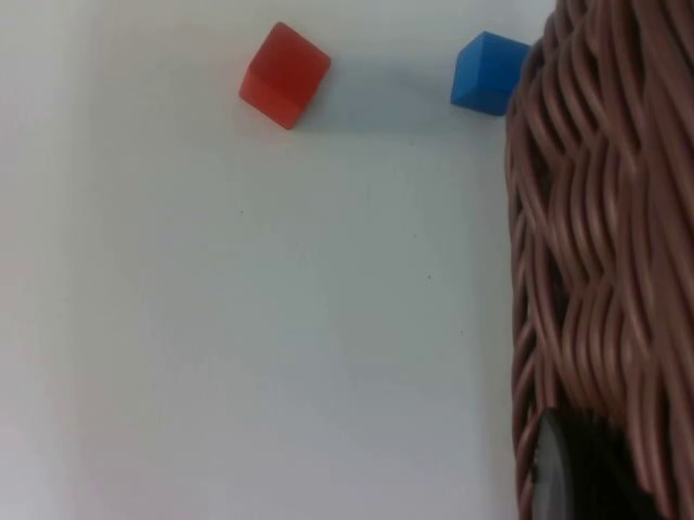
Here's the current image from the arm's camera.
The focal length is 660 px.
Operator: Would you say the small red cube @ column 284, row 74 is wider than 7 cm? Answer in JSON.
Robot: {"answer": false}
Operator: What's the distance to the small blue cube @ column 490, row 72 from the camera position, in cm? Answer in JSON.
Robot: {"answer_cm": 32.7}
